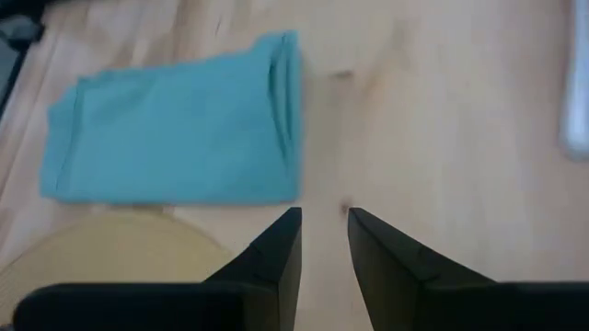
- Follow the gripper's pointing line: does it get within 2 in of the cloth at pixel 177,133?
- nope
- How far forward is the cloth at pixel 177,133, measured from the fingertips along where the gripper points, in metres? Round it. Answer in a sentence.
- Looking down the gripper's axis, the fingertips are behind the cloth at pixel 177,133 by 0.14 m.
